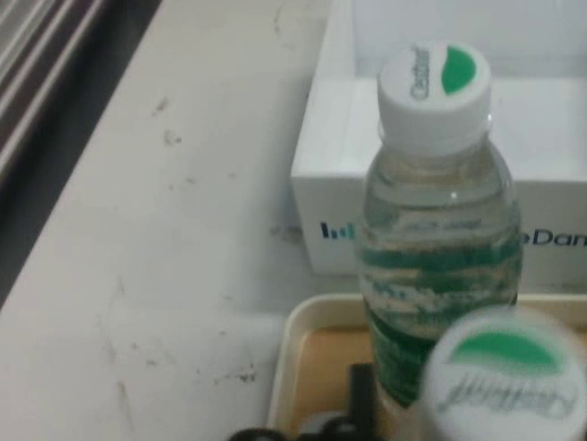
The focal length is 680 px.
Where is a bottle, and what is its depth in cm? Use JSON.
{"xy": [437, 232], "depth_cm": 21.0}
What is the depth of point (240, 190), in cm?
42.9
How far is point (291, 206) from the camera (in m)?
0.417
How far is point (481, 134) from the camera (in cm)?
19.7
